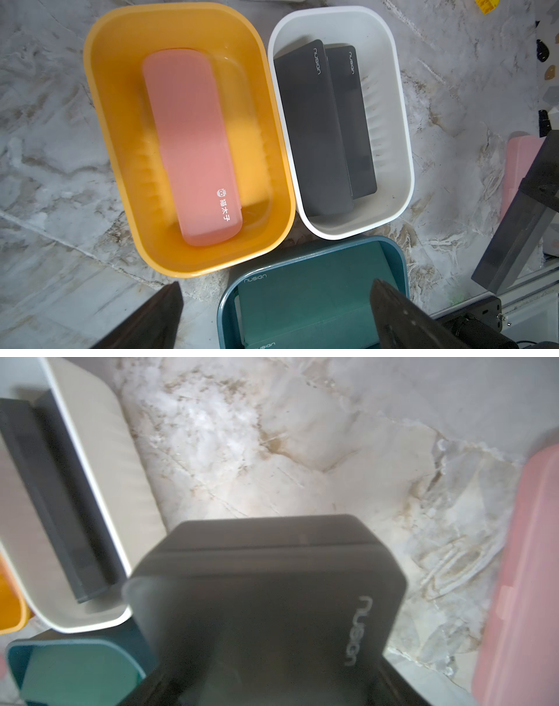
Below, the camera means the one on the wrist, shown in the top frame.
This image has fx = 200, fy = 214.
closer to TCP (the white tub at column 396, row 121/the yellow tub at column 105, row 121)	yellow tub
